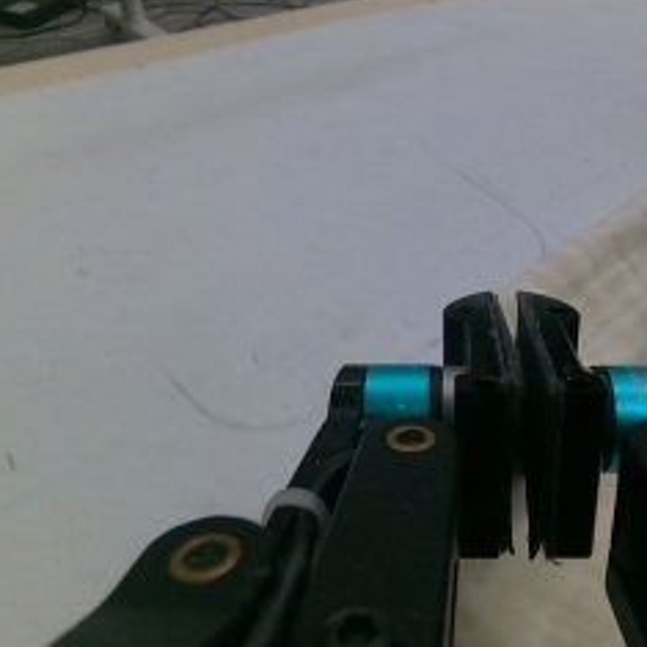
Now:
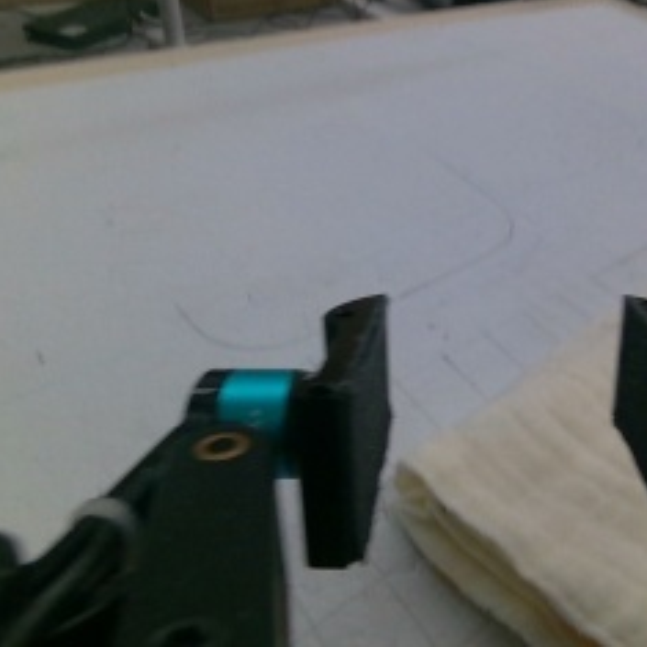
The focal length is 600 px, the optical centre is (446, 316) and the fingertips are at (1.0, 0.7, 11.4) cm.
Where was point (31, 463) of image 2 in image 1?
[8, 611]
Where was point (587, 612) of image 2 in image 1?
out of view
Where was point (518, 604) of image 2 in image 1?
out of view
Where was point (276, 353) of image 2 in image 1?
[294, 432]
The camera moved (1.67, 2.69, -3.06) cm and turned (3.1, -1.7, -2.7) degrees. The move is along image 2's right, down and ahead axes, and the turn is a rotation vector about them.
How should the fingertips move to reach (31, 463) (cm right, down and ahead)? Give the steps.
Same point in image 1: (8, 611)
Lens distortion: small
Without the rotation = (8, 611) rotated by (-3.1, 1.7, 2.7) degrees = (9, 625)
Disparity in y = 625 - 463 = 162 px
Pixels from centre = 625 - 316 = 309 px
Depth = (focal length · move down - pixels from centre · move ahead) / disparity = (600 · 2.69 - 309 · (-3.06)) / 162 = (1614 - (-945.54)) / 162 = 2559.54 / 162 = 15.8 cm
Right of the camera ≈ -11.1 cm
Down from the camera ≈ 3.9 cm
Offset = (right, down, depth) - fingertips = (-11.1, 3.9, 15.8) - (1.0, 0.7, 11.4) = (-12.1, 3.2, 4.4) cm
If I closed now, would that point be between the fingertips? no
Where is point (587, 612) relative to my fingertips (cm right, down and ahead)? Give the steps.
Same point in image 1: out of view, so can't triangulate
Depth by eye ≈ 12.4 cm
Right of the camera = (x - centre x) · depth / focal length = (587 - 446) · 12.4 / 600 = 2.9 cm
Down from the camera = (y - centre y) · depth / focal length = (612 - 316) · 12.4 / 600 = 6.1 cm
Offset = (right, down, depth) - fingertips = (2.9, 6.1, 12.4) - (1.0, 0.7, 11.4) = (1.9, 5.4, 1.0) cm
If I closed now, would that point be between the fingertips? no
